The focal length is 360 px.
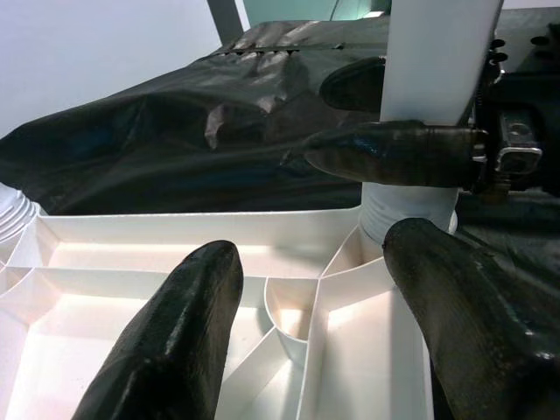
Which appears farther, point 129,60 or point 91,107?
point 129,60

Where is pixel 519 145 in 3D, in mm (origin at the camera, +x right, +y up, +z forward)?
(81, 22, 119)

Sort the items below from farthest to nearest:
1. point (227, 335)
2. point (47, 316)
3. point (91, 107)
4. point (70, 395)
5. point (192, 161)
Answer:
point (91, 107) > point (192, 161) > point (47, 316) > point (70, 395) > point (227, 335)

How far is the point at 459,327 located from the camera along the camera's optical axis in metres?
0.065

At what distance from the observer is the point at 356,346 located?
161 millimetres

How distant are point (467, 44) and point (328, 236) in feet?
0.378

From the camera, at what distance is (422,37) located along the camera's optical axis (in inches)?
4.83

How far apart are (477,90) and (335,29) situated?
0.416m

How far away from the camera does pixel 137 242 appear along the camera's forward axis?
23.4 centimetres

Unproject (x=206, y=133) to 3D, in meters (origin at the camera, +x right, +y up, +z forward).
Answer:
(-0.070, 0.072, 0.329)

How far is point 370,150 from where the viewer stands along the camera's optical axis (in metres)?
0.132

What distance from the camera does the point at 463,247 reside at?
3.03 inches

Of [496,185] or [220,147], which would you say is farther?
[220,147]

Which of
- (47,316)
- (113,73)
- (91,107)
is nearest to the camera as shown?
(47,316)

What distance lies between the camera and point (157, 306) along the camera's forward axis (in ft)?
0.218

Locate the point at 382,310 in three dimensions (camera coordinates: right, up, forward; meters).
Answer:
(0.049, -0.048, 0.170)

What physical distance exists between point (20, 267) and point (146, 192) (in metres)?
0.096

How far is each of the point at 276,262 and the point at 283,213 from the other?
30 millimetres

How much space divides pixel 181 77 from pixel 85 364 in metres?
0.350

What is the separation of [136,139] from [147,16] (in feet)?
0.968

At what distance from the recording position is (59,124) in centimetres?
36.3

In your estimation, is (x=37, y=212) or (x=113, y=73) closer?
(x=37, y=212)

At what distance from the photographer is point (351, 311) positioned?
0.570 ft
